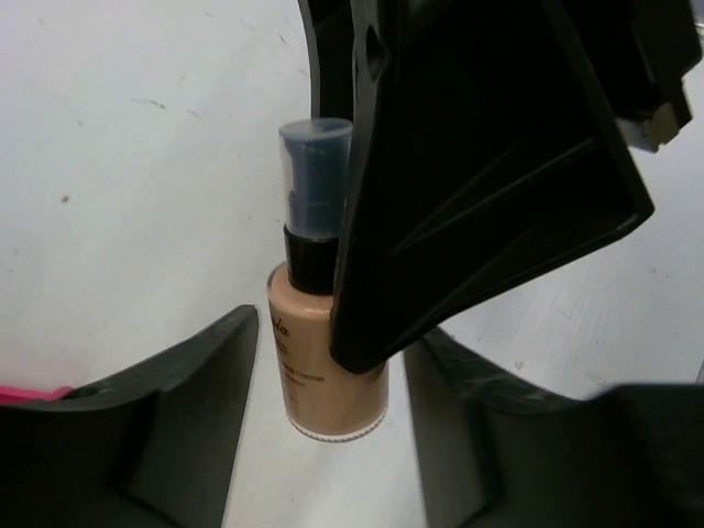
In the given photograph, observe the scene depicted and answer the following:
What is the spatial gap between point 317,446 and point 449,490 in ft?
0.725

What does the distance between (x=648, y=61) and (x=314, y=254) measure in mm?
81

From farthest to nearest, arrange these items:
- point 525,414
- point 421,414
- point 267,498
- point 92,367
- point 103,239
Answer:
point 103,239 > point 92,367 > point 267,498 > point 421,414 > point 525,414

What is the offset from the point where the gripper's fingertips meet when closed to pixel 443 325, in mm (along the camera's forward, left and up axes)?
(157, -76, -24)

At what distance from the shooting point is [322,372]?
125 mm

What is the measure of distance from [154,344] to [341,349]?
0.249 meters

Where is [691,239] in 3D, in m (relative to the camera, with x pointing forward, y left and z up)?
(0.313, -0.255, 0.021)

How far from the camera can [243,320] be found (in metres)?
0.131

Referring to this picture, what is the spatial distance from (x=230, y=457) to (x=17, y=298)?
308mm

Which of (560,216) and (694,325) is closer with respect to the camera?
(560,216)

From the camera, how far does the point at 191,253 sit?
33.4 centimetres

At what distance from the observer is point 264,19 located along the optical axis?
1.304 feet

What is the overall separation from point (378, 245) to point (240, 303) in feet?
0.793

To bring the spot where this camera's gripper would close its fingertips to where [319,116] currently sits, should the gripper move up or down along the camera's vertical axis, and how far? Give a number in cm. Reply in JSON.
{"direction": "up", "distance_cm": 6.0}

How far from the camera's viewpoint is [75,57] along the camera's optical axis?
397 millimetres

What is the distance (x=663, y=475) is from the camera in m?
0.033

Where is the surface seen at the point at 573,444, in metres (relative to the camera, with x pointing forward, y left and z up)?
(0.045, -0.024, -0.018)

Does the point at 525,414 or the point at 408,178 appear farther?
the point at 408,178

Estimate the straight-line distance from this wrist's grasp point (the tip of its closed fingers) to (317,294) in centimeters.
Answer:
3.3

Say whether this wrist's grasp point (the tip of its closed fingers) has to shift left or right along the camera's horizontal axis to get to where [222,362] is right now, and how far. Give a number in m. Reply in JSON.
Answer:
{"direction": "left", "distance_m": 0.025}

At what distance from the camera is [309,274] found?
116mm

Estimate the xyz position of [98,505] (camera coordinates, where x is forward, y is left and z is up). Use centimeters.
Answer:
(6.1, 3.5, -3.4)

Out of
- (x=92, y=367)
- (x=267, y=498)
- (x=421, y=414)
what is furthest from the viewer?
(x=92, y=367)

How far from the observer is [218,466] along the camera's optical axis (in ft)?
0.350

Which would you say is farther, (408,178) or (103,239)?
(103,239)

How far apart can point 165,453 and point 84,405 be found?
0.019 m

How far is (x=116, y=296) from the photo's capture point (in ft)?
1.074
